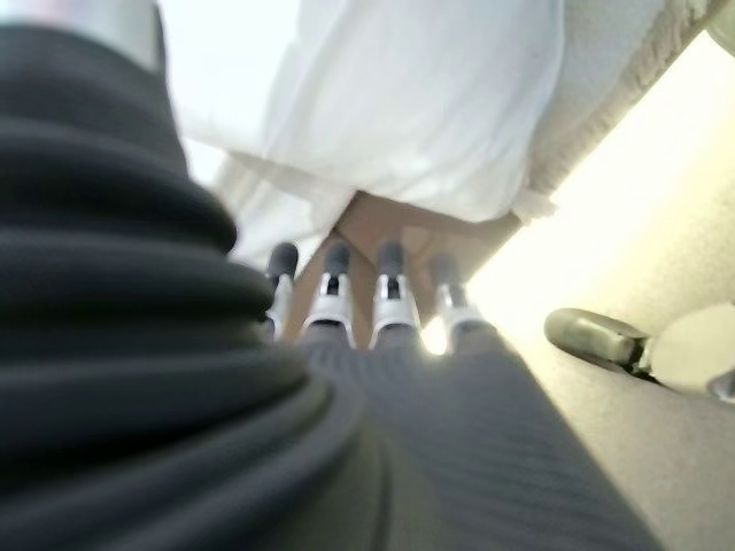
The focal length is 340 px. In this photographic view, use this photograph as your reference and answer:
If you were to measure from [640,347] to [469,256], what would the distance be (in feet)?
0.737

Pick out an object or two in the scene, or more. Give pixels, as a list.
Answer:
- hanging duvet [424,103]

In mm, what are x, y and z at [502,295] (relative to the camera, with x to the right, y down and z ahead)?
(246, 27, 508)

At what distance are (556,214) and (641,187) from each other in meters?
0.224

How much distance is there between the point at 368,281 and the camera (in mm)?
453

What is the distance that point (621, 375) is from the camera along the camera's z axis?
470 mm

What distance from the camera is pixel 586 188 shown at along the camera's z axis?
1.488 feet

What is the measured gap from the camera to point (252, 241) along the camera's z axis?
1.338 feet

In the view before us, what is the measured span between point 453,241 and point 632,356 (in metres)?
0.251

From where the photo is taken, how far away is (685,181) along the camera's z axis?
1.431ft

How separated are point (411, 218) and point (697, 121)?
1.272 ft

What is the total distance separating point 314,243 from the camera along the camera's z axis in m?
0.438

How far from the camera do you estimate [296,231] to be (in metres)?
0.421

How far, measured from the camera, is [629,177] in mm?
443

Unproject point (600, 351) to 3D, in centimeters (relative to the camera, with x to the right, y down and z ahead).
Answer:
(32.6, 9.3, 42.2)
